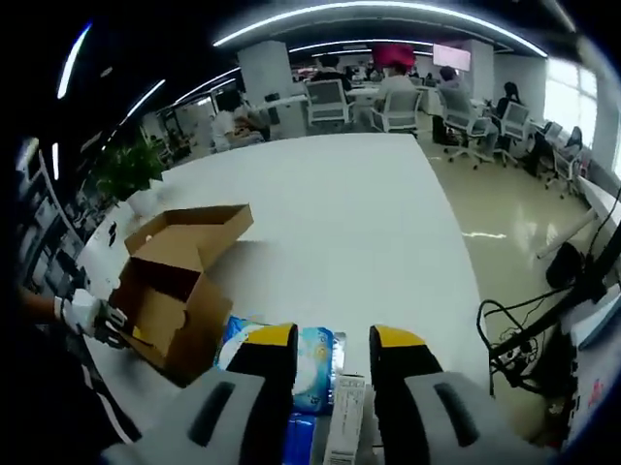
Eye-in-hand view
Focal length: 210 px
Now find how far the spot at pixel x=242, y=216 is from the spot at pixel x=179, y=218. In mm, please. Around 238 millimetres, point to point.
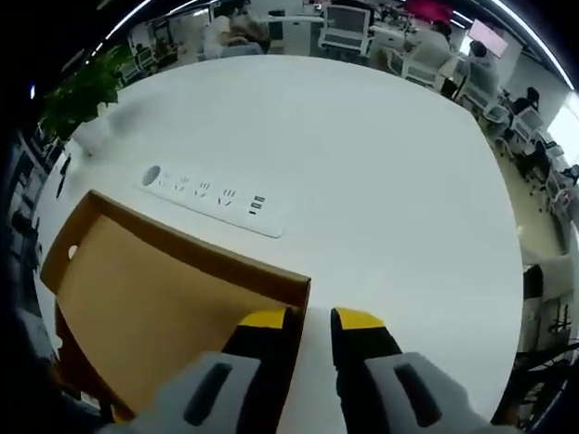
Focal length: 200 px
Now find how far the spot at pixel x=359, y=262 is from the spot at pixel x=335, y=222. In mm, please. Around 53 millimetres, point to point.
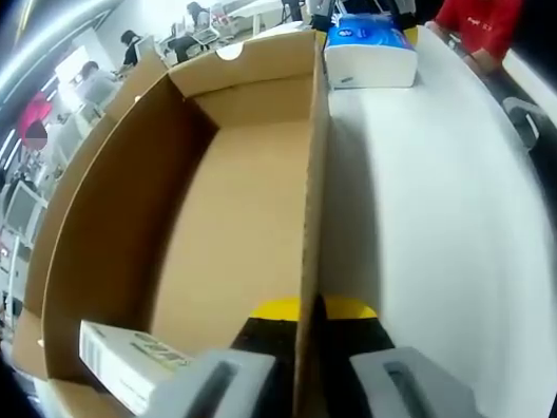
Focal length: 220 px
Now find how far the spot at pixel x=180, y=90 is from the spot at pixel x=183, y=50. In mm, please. Around 3529 millimetres, point to point.
